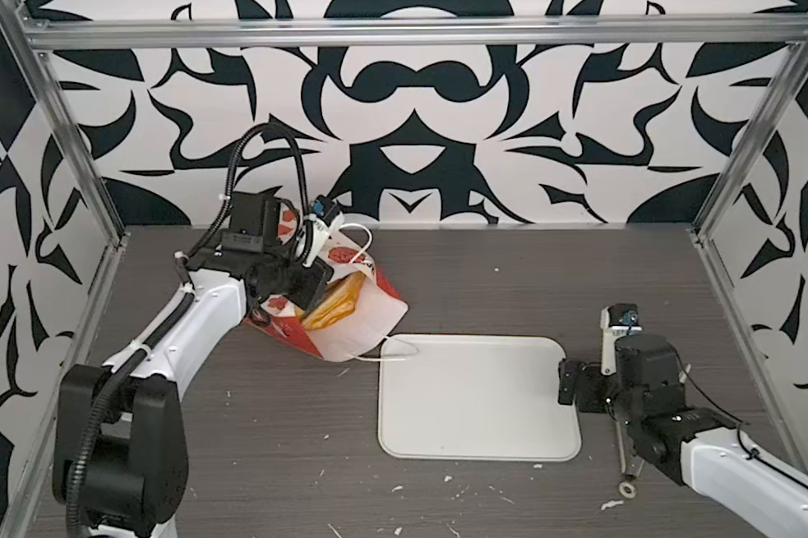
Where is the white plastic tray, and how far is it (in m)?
(493, 400), 0.981 m
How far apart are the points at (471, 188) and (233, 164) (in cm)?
59.2
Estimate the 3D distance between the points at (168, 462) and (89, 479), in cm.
6.2
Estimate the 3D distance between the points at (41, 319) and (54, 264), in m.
0.107
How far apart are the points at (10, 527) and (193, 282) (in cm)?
57.1
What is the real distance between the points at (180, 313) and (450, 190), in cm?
74.5
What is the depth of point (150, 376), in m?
0.515
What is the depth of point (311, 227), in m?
0.808
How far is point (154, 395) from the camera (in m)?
0.493
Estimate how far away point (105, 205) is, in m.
1.198
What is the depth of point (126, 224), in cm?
127.9
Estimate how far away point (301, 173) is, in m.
0.804
